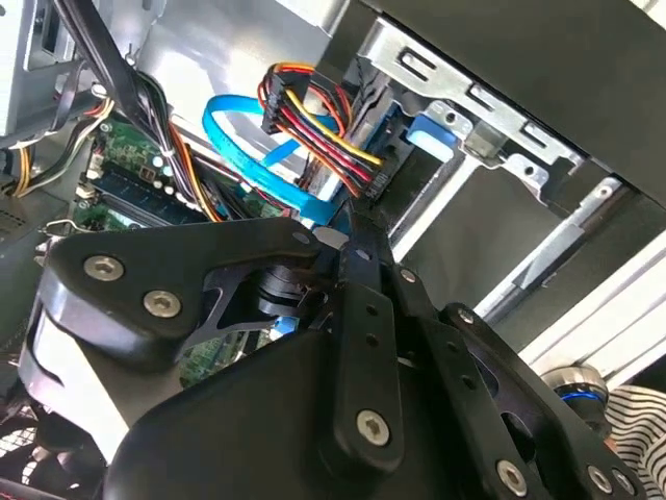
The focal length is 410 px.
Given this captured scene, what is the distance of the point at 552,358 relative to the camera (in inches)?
15.98

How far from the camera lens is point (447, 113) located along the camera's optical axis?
0.140 metres

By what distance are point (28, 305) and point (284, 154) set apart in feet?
0.964

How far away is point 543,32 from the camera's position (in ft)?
0.370

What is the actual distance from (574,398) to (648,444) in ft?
1.330

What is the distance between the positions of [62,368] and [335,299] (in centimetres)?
5.7

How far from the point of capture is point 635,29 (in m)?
0.111

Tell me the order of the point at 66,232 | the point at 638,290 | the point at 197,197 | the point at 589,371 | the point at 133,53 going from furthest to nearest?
the point at 589,371
the point at 638,290
the point at 66,232
the point at 197,197
the point at 133,53

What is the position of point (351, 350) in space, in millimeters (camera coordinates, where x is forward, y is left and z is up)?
(80, -4, -20)

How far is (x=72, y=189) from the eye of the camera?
0.334 meters

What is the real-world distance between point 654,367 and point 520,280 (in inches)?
27.84

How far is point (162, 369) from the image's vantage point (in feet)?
0.239

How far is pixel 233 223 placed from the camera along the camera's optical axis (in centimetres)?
10.6

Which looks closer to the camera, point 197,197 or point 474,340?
point 474,340

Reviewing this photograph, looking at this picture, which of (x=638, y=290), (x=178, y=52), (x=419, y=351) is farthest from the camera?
(x=638, y=290)

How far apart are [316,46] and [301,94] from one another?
14.6 cm

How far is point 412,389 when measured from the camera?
0.089 meters

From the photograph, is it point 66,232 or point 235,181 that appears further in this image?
point 66,232

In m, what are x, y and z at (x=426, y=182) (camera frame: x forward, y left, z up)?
(0.160, -0.037, 0.025)

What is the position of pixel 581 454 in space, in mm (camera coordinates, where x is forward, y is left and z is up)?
(87, -53, -44)

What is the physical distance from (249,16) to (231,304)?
0.761 ft

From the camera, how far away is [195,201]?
0.284 meters

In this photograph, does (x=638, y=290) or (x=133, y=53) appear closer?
(x=133, y=53)
